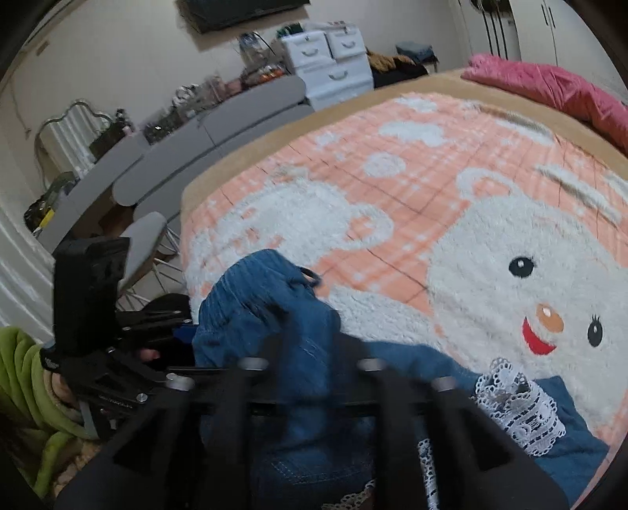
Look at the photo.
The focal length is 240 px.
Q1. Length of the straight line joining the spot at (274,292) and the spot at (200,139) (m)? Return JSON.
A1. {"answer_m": 1.191}

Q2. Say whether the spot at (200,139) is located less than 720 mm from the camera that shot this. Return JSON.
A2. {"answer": false}

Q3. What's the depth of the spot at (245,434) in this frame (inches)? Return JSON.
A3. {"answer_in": 2.0}

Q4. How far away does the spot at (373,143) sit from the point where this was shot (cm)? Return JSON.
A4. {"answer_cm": 37.7}

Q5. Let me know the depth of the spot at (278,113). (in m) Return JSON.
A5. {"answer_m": 1.153}

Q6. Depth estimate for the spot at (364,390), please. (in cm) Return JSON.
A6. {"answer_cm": 7.3}

